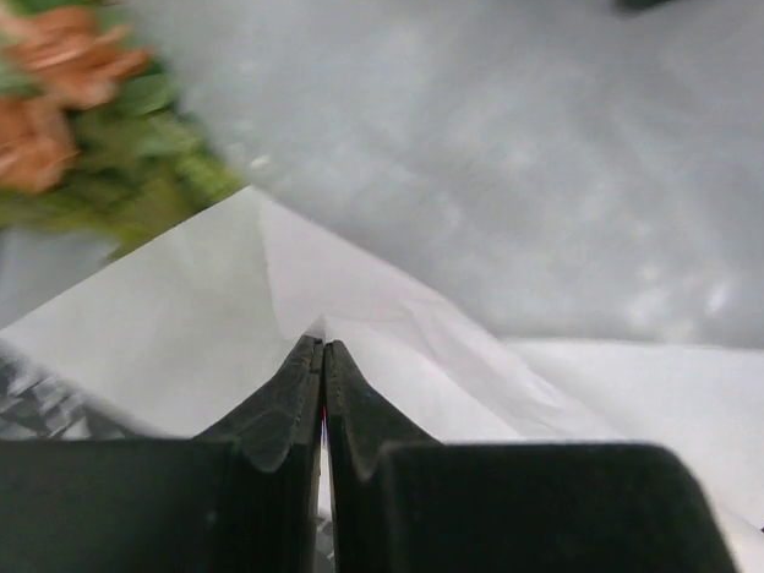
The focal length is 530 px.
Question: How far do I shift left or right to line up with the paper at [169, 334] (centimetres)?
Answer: 9.2 cm left

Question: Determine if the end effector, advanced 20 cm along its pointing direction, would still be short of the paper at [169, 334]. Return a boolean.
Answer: false

